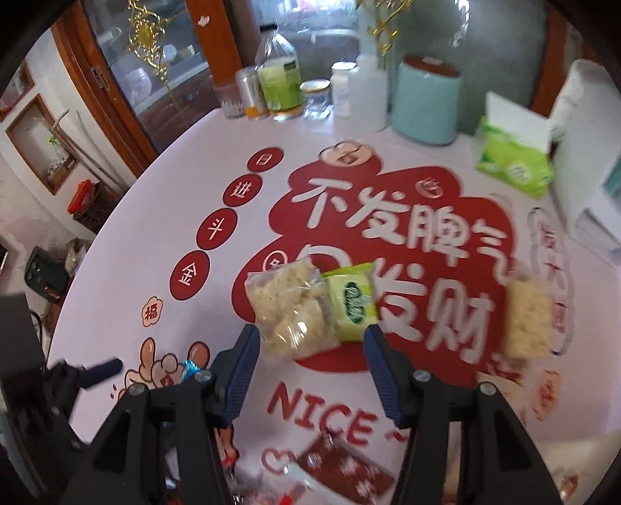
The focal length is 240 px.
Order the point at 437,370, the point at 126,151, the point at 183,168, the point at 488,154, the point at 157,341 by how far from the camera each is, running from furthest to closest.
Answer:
the point at 126,151, the point at 183,168, the point at 488,154, the point at 157,341, the point at 437,370

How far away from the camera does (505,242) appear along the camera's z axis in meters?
0.217

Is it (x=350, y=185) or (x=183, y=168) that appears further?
(x=183, y=168)

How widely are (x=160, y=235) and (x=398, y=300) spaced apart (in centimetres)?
32.0

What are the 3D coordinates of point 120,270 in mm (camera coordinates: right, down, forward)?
(-288, 5, 274)

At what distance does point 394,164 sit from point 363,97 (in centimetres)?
12.5

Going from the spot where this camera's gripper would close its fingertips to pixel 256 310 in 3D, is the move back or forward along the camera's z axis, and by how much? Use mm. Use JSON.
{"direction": "forward", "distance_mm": 62}

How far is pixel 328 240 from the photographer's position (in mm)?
248

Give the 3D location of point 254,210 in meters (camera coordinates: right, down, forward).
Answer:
(-0.070, -0.070, 0.282)

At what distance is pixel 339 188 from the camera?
28.0cm

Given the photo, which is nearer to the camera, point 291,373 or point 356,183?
point 291,373

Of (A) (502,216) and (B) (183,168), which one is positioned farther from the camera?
(B) (183,168)

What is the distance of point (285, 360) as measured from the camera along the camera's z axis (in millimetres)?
197

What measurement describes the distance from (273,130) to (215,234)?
0.754 feet

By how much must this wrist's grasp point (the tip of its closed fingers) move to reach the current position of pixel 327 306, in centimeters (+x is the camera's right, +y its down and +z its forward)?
(1.2, -0.5, 6.1)

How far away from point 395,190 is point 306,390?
0.795ft

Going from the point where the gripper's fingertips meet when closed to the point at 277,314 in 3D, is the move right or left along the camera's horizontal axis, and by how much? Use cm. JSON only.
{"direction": "left", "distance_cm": 2.8}

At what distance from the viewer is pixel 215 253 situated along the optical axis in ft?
0.852

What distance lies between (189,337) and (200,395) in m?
0.178

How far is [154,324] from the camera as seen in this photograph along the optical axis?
8.97 inches

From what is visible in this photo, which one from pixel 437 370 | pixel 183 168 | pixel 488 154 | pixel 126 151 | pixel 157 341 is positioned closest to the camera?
pixel 437 370

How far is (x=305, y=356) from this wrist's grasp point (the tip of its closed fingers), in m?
0.062

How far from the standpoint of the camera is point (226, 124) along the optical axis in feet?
1.371

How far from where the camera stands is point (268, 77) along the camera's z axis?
0.305 meters

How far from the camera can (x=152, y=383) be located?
19.5 centimetres

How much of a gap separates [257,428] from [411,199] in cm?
29.5

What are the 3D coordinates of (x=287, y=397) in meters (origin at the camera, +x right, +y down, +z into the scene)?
(-0.021, 0.112, 0.181)
